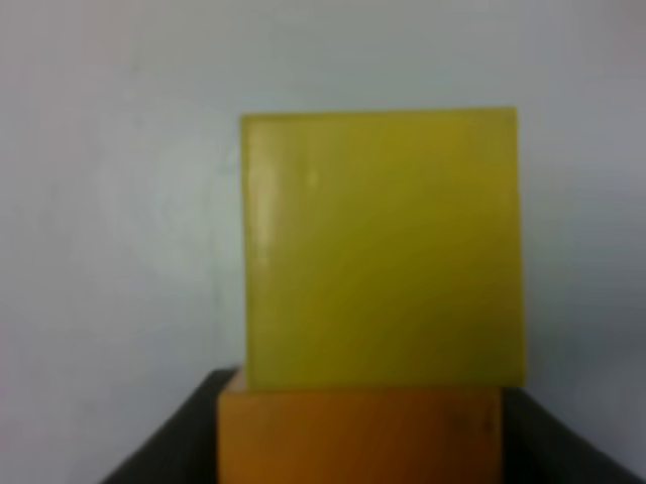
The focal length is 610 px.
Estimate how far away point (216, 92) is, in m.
0.122
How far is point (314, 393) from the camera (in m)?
0.091
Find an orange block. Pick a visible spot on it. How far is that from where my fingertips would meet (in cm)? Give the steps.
Where the fingertips would meet: at (344, 401), depth ≈ 12.0 cm
Orange block: at (358, 439), depth ≈ 9.0 cm
Ahead = object depth − fingertip depth = 9.0 − 12.0 = -3.0 cm
Right of the fingertips ≈ 0.1 cm
Down from the fingertips ≈ -0.2 cm
Total distance = √(ahead² + right² + down²) = √((-3.0)² + 0.1² + (-0.2)²) = 3.0 cm
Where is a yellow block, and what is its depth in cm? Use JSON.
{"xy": [384, 247], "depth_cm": 9.3}
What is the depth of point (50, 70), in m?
0.121
